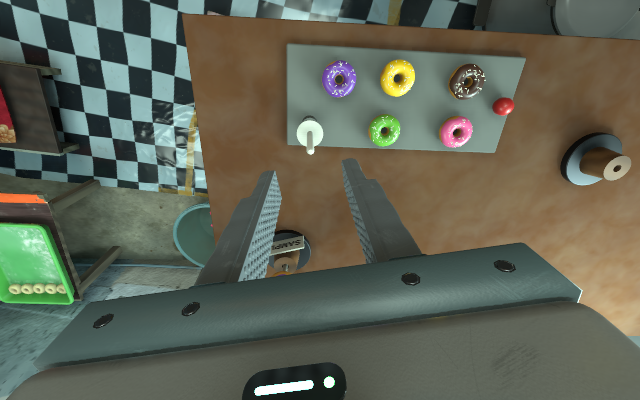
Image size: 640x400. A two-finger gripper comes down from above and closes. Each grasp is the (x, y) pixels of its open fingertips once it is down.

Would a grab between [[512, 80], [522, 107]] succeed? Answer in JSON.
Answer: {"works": false, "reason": "misses"}

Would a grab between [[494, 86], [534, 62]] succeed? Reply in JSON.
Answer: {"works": false, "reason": "misses"}

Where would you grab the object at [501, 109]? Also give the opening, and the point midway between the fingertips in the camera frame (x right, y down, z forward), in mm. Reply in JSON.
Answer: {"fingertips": [[492, 120], [506, 89]], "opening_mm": 46, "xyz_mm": [267, -141, 410]}

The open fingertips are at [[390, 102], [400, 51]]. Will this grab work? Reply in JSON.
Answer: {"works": true}

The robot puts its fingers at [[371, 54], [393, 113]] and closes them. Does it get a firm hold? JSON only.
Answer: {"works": false, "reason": "slips"}

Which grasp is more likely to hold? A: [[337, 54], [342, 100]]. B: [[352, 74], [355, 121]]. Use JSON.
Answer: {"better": "A", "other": "finger_hits_object"}

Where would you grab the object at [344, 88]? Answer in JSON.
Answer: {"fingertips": [[330, 102], [346, 52]]}

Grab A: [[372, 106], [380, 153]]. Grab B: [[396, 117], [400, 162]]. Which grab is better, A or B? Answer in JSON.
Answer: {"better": "A", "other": "finger_hits_object"}

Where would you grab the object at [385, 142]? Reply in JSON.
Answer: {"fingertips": [[367, 146], [398, 109]]}

